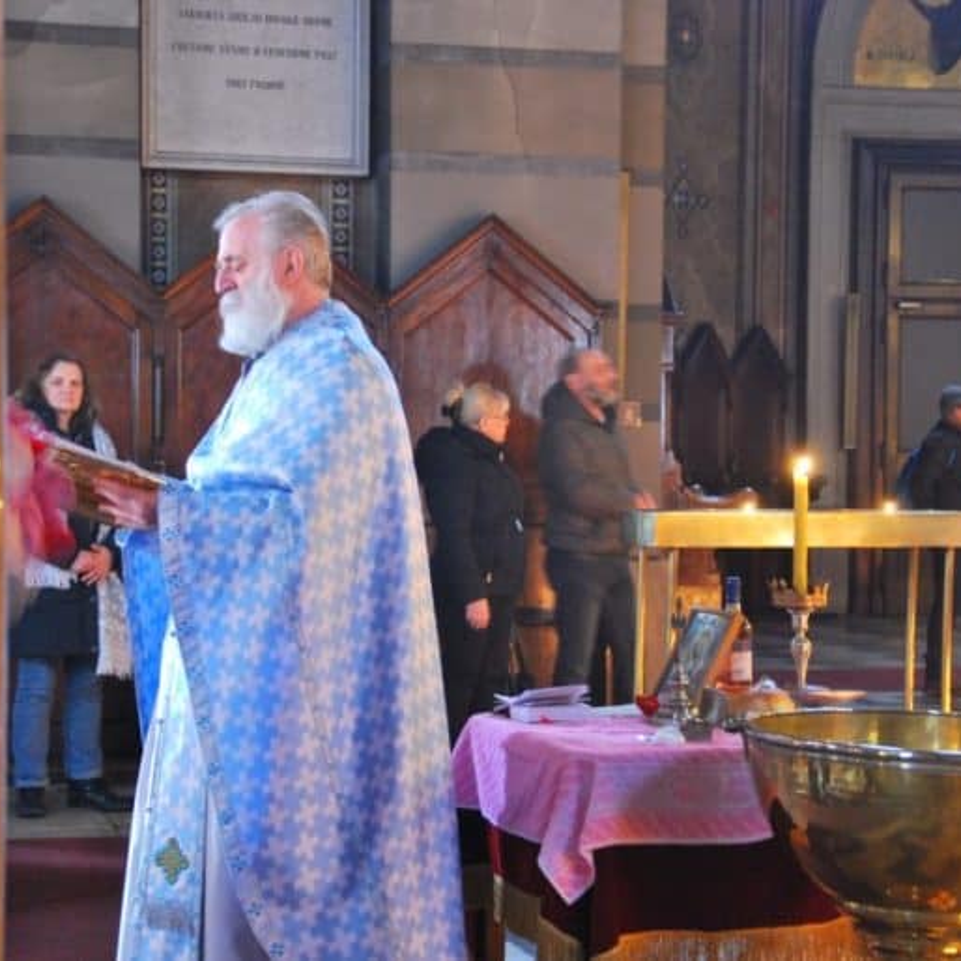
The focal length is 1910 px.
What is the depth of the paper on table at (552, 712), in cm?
399.4
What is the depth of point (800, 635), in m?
3.88
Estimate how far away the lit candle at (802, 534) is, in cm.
376.4
